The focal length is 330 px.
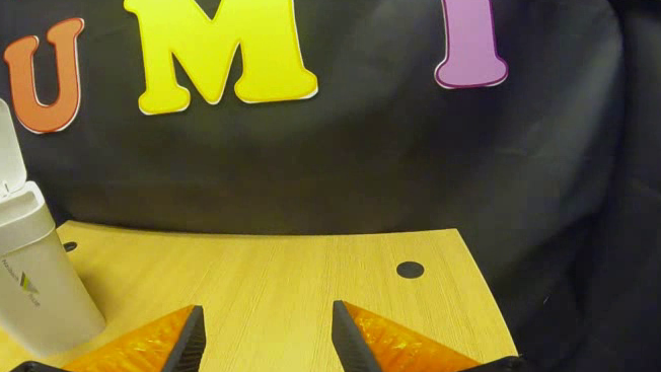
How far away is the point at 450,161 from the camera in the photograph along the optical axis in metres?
0.62

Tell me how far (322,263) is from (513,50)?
611 millimetres

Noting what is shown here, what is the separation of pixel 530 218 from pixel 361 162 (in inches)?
18.05

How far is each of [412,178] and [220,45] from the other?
466mm

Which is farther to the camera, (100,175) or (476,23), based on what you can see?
(100,175)

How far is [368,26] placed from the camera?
0.50 m

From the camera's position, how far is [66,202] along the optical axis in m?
0.65

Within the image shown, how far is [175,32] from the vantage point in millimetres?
491

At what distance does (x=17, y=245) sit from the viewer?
261 mm

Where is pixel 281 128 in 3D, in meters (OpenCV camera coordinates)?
(-0.088, -0.119, 0.576)

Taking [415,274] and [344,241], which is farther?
[344,241]

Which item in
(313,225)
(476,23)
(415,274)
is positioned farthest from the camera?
(313,225)

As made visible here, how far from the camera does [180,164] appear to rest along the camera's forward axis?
61.2cm

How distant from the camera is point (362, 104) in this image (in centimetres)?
55.7

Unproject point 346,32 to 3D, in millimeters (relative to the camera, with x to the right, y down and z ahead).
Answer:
(37, -294, 501)

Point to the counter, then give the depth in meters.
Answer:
[268, 298], 0.539 meters

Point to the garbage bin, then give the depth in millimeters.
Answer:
(14, 278), 257 millimeters

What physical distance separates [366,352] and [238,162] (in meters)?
0.55

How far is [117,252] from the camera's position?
62.5 cm
